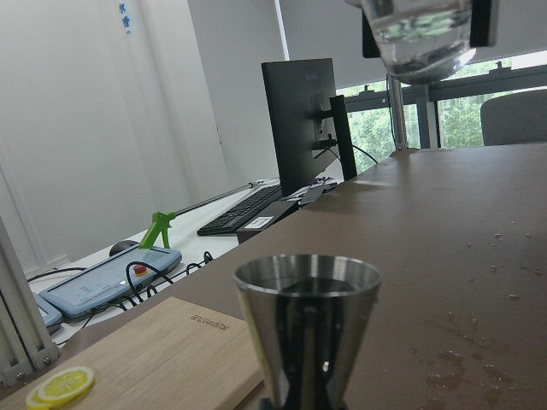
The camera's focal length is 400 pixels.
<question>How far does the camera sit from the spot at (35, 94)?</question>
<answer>228.1 cm</answer>
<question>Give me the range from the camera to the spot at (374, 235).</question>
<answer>72.6 cm</answer>
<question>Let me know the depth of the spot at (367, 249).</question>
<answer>67.2 cm</answer>
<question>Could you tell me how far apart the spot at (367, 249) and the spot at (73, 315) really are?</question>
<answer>61.7 cm</answer>
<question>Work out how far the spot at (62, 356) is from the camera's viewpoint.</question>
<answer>52.4 cm</answer>
